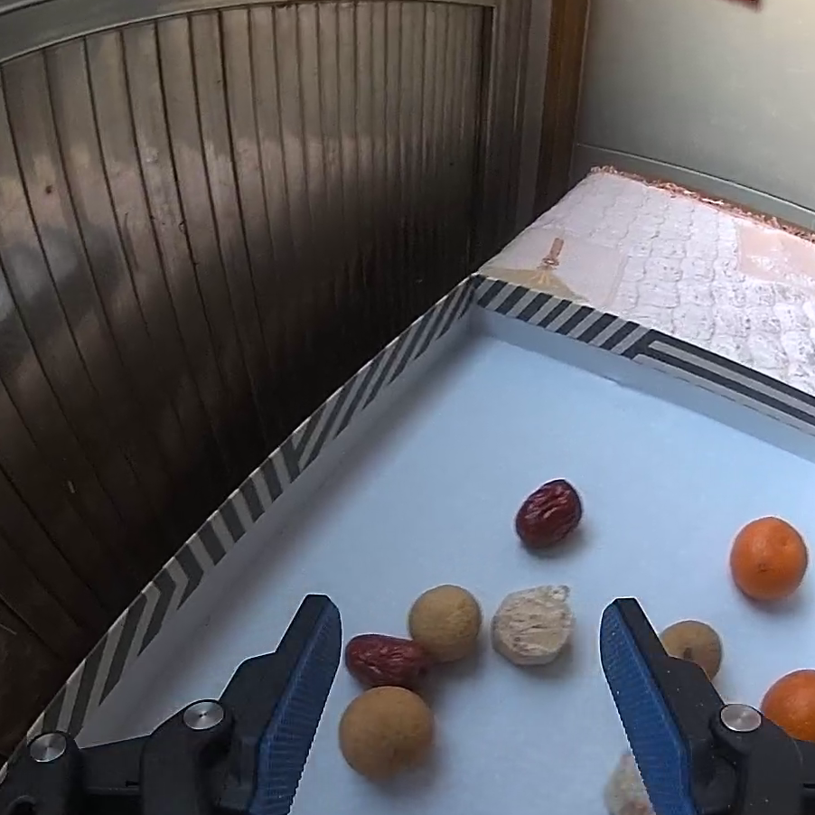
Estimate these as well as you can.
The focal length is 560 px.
I want a half-size crop that excludes the red date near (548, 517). Which half do I discard, left or right?
Answer:
right
Suppose the arm on whichever side of the frame is closer handles the red date. Is that the right-side arm?
Answer:
yes
